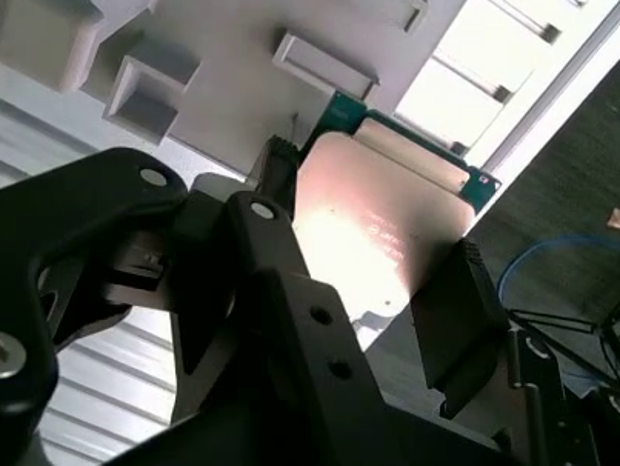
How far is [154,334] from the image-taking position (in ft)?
1.479

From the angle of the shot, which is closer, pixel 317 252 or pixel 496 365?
pixel 496 365

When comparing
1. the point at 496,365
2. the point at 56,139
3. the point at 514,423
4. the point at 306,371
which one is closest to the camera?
the point at 306,371

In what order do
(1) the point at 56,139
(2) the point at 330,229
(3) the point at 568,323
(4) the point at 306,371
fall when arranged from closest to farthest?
(4) the point at 306,371 < (2) the point at 330,229 < (1) the point at 56,139 < (3) the point at 568,323

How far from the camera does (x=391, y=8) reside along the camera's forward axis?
1.031ft

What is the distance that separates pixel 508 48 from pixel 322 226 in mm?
240

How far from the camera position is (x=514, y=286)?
1.439 metres

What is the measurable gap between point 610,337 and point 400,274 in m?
1.324

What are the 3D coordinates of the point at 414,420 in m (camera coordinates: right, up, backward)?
(0.015, -0.027, -0.087)

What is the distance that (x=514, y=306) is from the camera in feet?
4.813

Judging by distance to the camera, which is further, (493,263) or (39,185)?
(493,263)

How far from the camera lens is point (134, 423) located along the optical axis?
0.499 m

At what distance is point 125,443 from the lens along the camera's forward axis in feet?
1.672

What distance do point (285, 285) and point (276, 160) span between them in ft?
0.202

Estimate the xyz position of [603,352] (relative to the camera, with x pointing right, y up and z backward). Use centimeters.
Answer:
(64.0, -26.2, -130.8)

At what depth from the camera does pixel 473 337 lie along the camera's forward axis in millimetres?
129

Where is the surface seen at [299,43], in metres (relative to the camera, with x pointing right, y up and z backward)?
(-0.006, 0.099, -0.324)

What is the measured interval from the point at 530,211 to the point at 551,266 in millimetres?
167

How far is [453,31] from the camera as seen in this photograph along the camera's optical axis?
0.333 metres

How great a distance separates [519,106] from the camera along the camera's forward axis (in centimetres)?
35.5

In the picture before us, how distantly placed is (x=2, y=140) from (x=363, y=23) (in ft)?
0.751

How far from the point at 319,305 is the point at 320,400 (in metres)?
0.020

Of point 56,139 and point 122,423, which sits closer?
point 56,139
